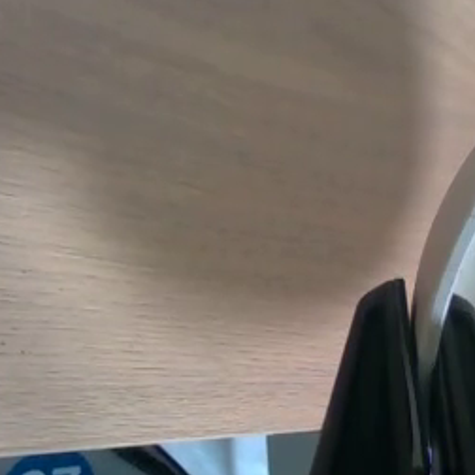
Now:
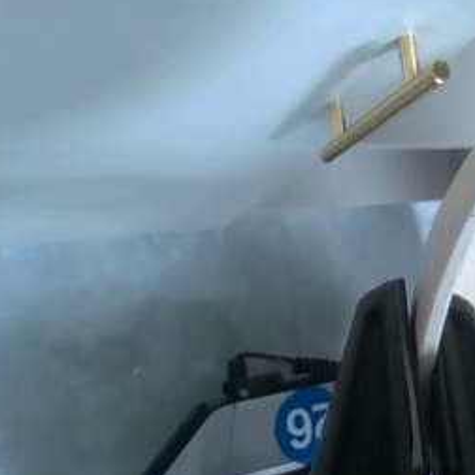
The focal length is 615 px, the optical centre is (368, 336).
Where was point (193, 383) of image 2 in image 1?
out of view
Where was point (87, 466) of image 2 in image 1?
out of view
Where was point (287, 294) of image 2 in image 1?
hidden
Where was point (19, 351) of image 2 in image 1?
out of view
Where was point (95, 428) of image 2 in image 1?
out of view
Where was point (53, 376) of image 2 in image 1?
out of view
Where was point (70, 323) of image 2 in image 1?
out of view
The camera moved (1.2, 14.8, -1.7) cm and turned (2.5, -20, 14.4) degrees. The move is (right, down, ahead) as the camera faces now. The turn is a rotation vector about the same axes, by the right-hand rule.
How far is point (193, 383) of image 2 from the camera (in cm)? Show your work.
In image 1: out of view, so can't triangulate
Depth by eye ~ 92.2 cm
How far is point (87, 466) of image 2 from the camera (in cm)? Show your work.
In image 1: out of view, so can't triangulate
Depth by eye ~ 86.1 cm
